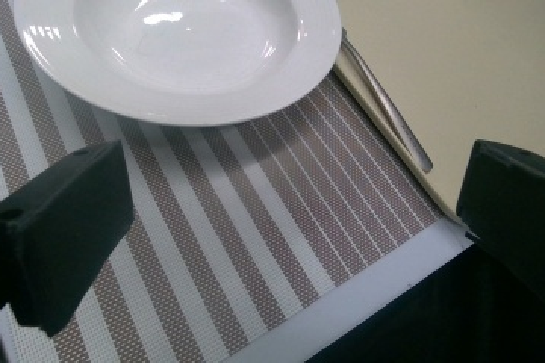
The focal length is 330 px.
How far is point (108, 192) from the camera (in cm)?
7.6
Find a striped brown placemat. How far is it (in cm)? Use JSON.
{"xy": [279, 198], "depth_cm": 20.9}
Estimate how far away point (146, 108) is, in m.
0.185
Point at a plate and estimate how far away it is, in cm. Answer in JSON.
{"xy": [174, 62], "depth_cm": 23.5}
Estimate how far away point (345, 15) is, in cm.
29.4
